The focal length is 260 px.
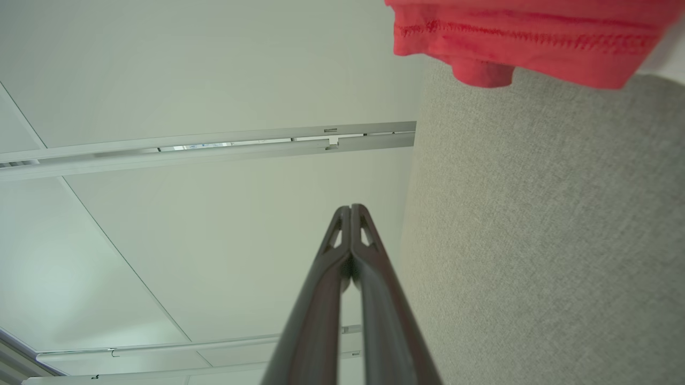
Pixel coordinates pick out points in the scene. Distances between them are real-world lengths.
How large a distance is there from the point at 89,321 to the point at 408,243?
1.45 m

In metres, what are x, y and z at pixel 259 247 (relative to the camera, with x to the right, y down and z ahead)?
(-0.292, 0.198, 0.938)

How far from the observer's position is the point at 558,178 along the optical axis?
151mm

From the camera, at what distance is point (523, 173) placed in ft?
0.58

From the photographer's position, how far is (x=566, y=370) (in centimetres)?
15.1

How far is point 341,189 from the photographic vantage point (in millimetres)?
825

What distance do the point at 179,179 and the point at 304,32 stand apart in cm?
52.7

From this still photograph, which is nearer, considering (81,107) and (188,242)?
(81,107)

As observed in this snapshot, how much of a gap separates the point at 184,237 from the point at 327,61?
0.72 metres

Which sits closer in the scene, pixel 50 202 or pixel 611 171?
pixel 611 171

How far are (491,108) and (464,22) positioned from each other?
0.11 metres

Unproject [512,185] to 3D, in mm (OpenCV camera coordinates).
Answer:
(123, -5, 190)

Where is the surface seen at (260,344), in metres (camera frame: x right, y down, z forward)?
(-0.409, 0.772, 1.320)

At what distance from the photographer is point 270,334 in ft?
4.27

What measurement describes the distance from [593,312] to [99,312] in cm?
154.3

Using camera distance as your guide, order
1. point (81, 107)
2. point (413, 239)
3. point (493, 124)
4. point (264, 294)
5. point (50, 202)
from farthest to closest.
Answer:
1. point (264, 294)
2. point (50, 202)
3. point (81, 107)
4. point (413, 239)
5. point (493, 124)

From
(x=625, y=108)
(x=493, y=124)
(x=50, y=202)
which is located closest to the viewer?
(x=625, y=108)

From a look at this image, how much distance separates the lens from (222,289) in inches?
41.85

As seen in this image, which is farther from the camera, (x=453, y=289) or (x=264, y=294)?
(x=264, y=294)

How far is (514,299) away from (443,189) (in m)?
0.14

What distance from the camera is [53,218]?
0.77 metres

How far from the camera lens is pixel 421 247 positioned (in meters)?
0.39

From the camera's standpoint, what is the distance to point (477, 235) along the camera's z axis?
237mm
